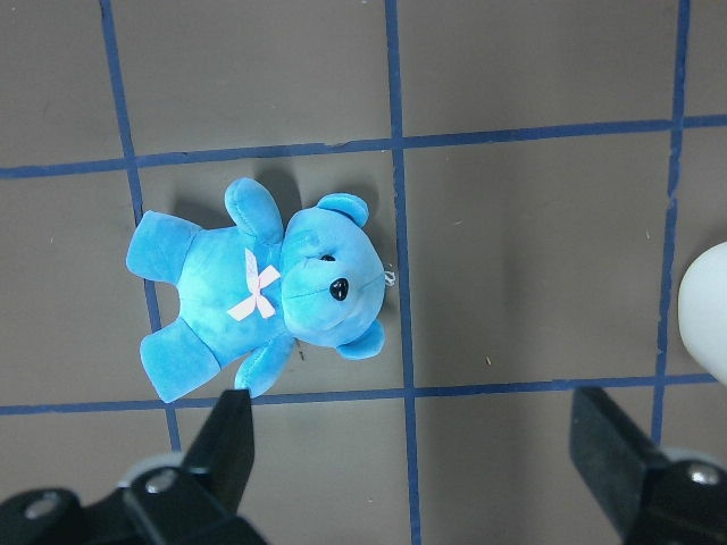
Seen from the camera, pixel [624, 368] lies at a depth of 48.2 centimetres.
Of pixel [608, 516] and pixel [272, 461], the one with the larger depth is pixel [272, 461].
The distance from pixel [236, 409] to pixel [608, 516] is 9.3 centimetres.
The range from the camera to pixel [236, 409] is 13.3 centimetres.
